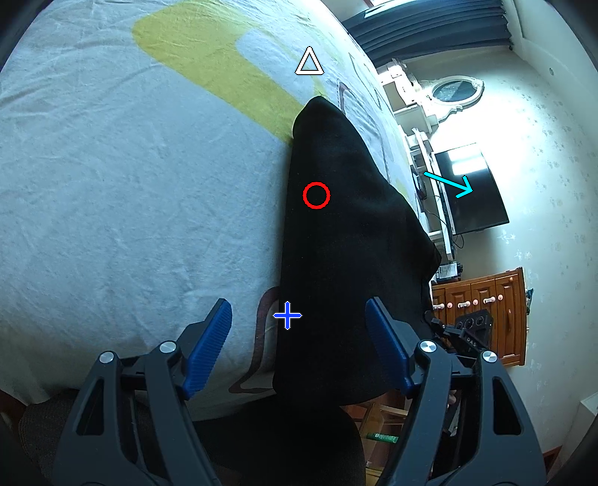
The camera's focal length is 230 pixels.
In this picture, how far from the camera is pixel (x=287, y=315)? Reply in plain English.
I'd say 0.131 m.
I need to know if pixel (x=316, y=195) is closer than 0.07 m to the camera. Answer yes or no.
No
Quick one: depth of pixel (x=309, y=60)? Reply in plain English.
Looks like 0.294 m.
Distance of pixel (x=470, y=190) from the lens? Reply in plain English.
I'd estimate 1.408 m.
